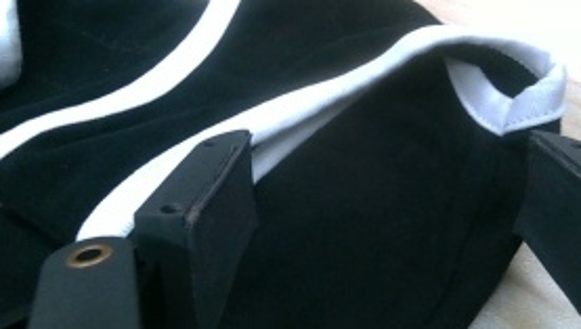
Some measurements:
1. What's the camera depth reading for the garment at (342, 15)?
Relative to the camera, the garment at (342, 15) sits at a depth of 6.7 inches.
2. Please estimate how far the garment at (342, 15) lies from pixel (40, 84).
Taking depth into account, the garment at (342, 15) and pixel (40, 84) are 4.8 inches apart.
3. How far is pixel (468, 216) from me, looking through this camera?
From the lens, pixel (468, 216) is about 4.4 inches away.
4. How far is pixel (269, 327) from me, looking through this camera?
The picture puts pixel (269, 327) at a depth of 4.0 inches.
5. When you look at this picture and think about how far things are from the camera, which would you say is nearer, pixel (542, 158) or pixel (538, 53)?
In the depth comparison of pixel (542, 158) and pixel (538, 53), the closer one is pixel (542, 158).
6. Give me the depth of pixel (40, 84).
The picture puts pixel (40, 84) at a depth of 7.5 inches.
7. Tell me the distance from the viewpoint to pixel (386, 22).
Seen from the camera, pixel (386, 22) lies at a depth of 6.5 inches.
